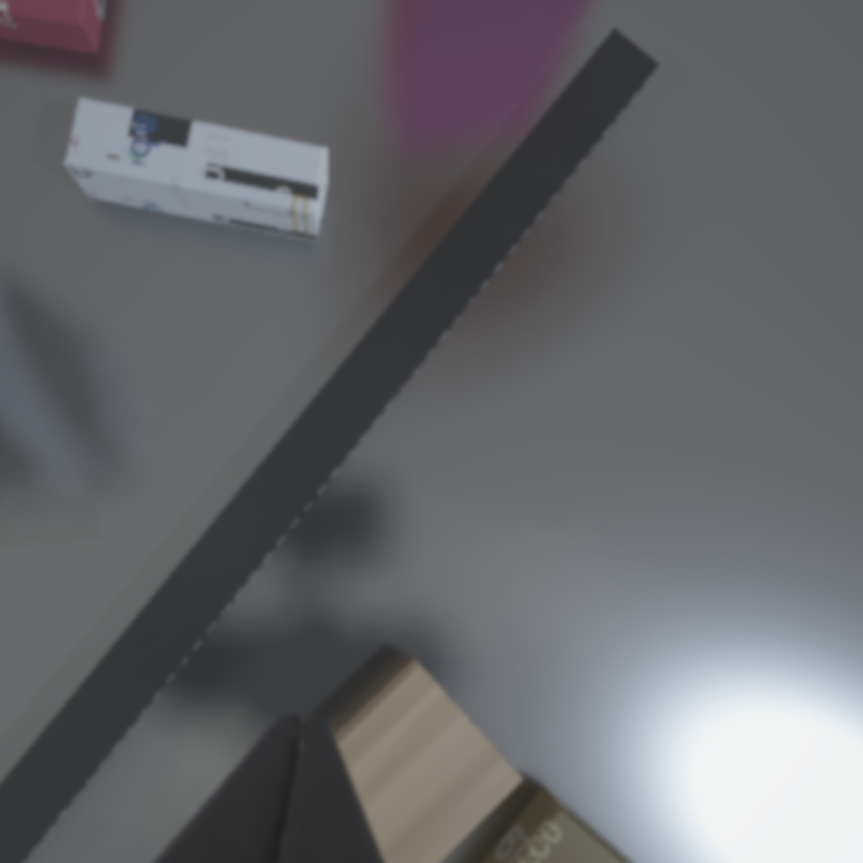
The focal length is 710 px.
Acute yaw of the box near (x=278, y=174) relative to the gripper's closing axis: 8°
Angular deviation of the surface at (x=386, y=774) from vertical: 90°
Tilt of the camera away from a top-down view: 11°
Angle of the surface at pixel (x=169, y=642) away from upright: 90°
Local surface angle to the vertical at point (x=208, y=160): 90°
